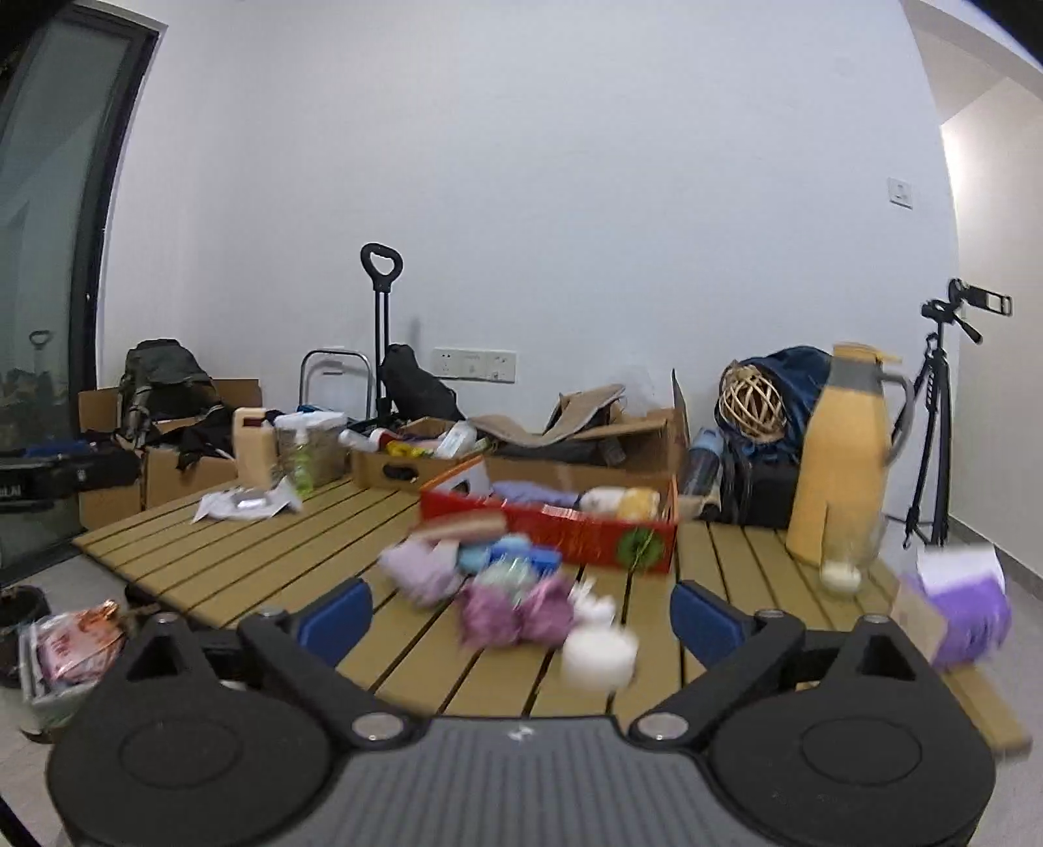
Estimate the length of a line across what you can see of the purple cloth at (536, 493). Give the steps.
True size: about 13.0 cm
Edges: (493, 490), (578, 497)
Apparent size = sqrt((578 - 493)^2 + (497 - 490)^2) = 85 px
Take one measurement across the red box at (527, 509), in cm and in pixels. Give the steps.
True size: about 31.7 cm
Edges: (420, 499), (676, 525)
Apparent size = sqrt((676 - 420)^2 + (525 - 499)^2) = 257 px
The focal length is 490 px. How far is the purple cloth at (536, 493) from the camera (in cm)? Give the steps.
Distance = focal length * true size / apparent size = 490 * 13.0 / 85 = 74.9 cm
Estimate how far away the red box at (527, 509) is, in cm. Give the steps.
Distance = focal length * true size / apparent size = 490 * 31.7 / 257 = 60.4 cm
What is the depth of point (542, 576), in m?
0.451
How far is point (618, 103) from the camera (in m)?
1.094
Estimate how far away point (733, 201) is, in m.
1.093
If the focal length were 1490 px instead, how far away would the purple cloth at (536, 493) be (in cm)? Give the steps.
Distance = focal length * true size / apparent size = 1490 * 13.0 / 85 = 227.9 cm
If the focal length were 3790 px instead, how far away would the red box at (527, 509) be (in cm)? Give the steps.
Distance = focal length * true size / apparent size = 3790 * 31.7 / 257 = 467.5 cm
